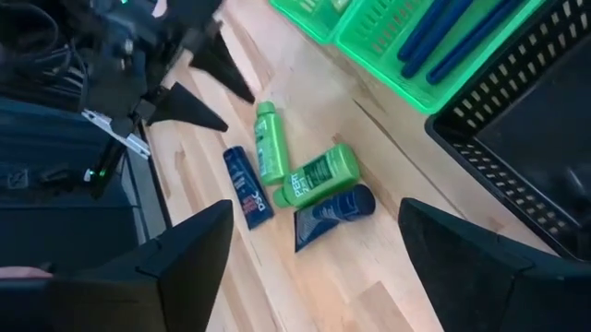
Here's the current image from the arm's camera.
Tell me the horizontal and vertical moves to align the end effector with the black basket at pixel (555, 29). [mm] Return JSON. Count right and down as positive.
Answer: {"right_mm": 144, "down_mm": -69}
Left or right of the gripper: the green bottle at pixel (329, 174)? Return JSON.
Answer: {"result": "right"}
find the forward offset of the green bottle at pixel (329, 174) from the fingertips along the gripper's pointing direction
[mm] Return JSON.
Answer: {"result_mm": 164}
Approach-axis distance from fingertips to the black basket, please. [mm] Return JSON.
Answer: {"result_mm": 97}
